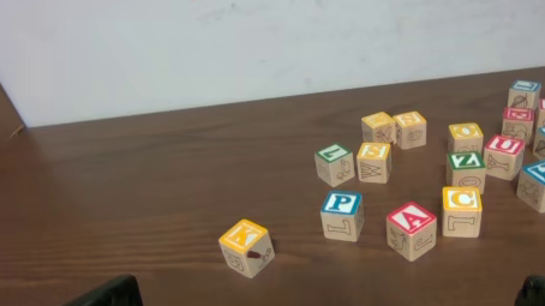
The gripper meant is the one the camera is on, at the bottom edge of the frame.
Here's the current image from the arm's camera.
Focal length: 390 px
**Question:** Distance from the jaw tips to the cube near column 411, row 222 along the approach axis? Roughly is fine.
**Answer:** 18 centimeters

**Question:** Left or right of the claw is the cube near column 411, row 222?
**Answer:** Right

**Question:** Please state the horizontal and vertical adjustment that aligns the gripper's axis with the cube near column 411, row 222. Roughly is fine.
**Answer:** 7 centimeters to the right / 10 centimeters down

